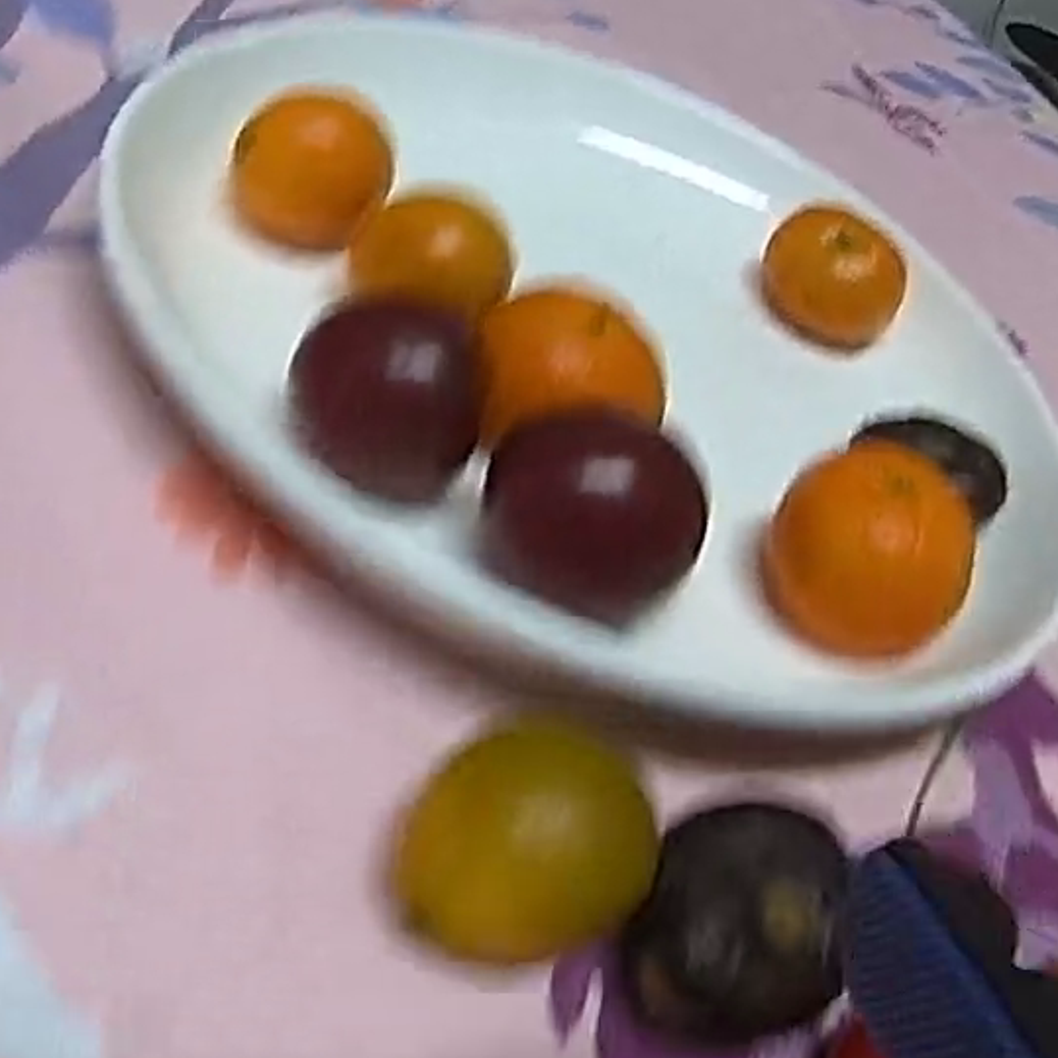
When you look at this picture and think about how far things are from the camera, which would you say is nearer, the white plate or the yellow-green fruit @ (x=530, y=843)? the yellow-green fruit
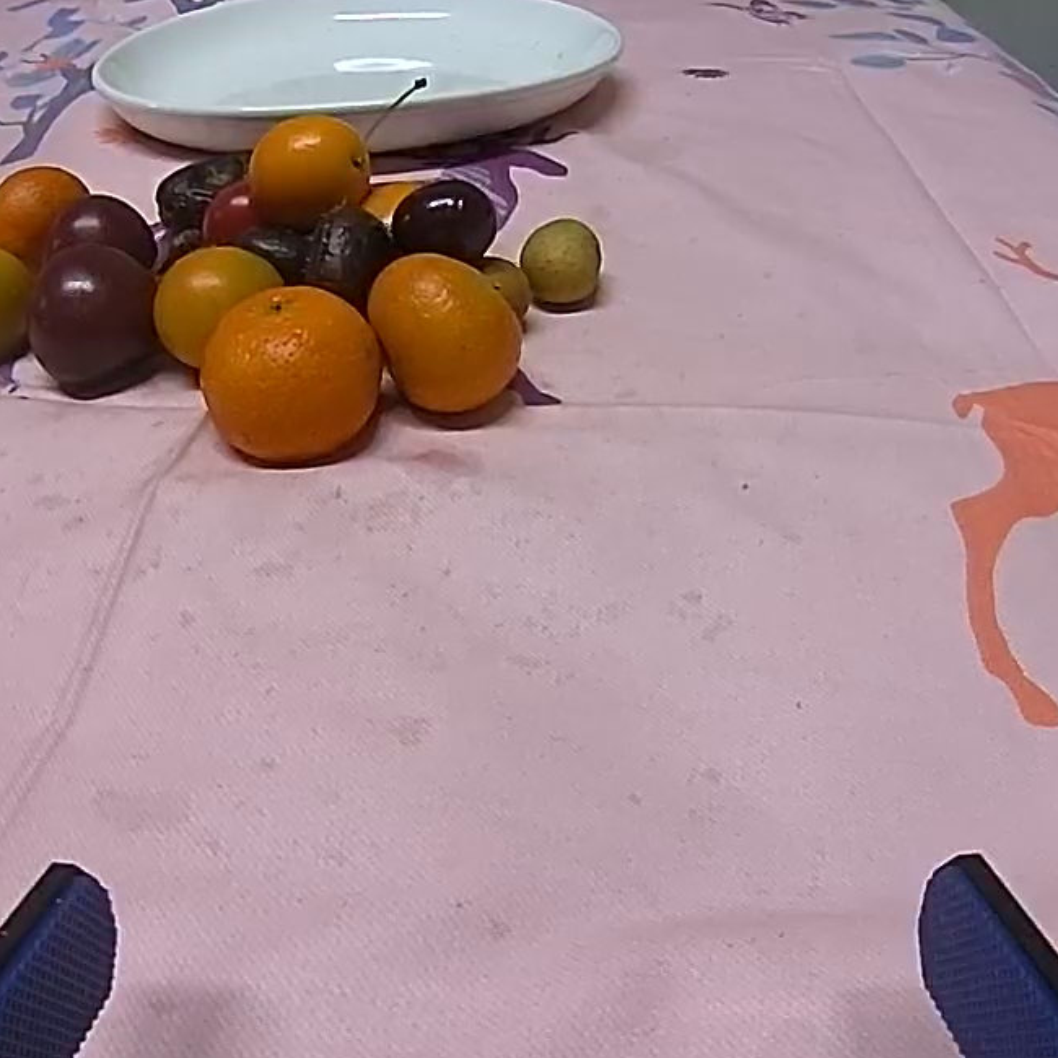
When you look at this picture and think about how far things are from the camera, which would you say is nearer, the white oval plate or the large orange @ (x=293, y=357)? the large orange
